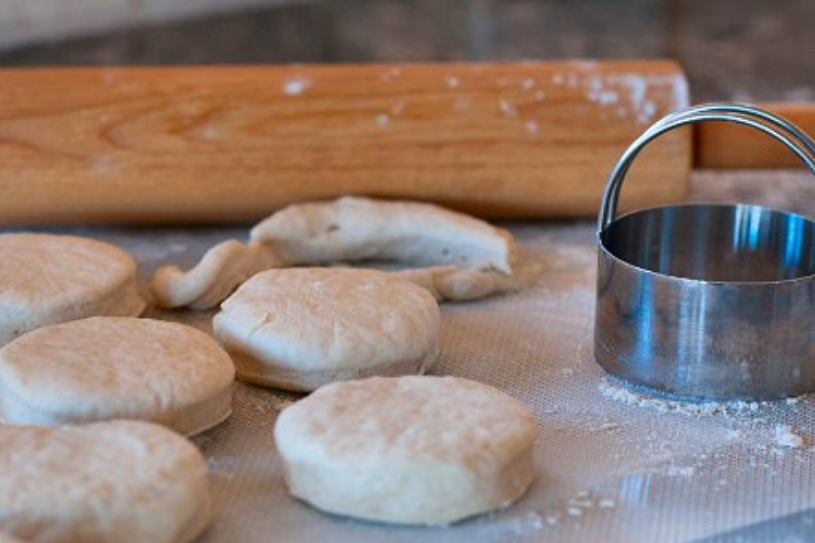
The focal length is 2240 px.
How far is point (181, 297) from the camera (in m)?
0.697
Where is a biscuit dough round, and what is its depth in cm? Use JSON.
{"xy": [78, 490], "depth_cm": 55.3}
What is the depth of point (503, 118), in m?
0.764
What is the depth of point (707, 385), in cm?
63.5
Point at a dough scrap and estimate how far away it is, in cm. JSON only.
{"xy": [354, 245], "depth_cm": 73.9}
